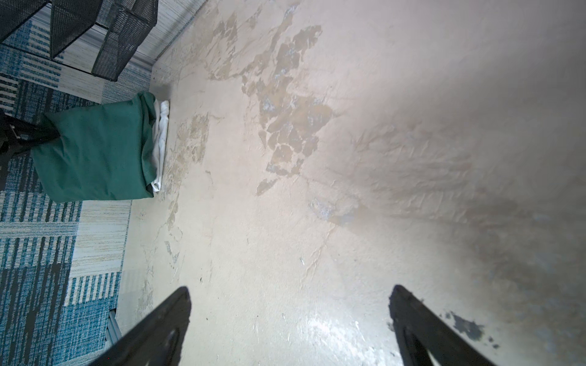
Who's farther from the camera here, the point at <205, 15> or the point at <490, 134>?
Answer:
the point at <205, 15>
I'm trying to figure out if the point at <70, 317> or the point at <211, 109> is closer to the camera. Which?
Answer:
the point at <211, 109>
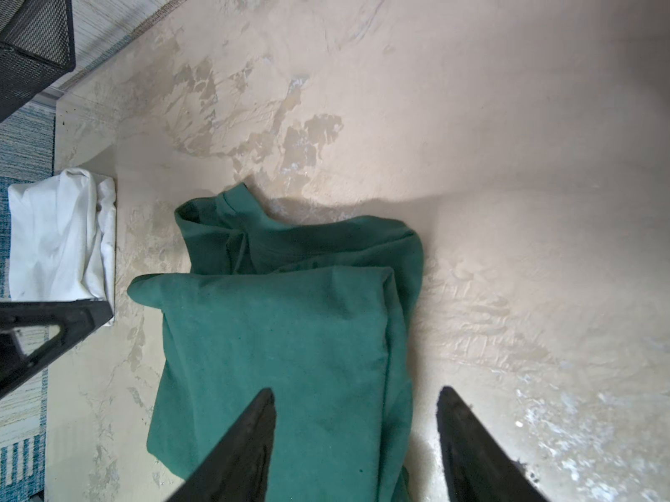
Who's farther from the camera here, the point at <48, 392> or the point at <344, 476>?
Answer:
the point at <48, 392>
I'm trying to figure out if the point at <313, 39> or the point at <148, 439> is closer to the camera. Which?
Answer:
the point at <313, 39>
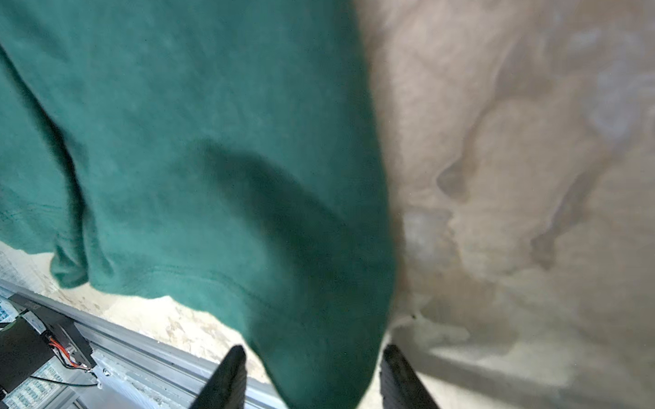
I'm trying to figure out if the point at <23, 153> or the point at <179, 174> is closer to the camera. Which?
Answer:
the point at <179, 174>
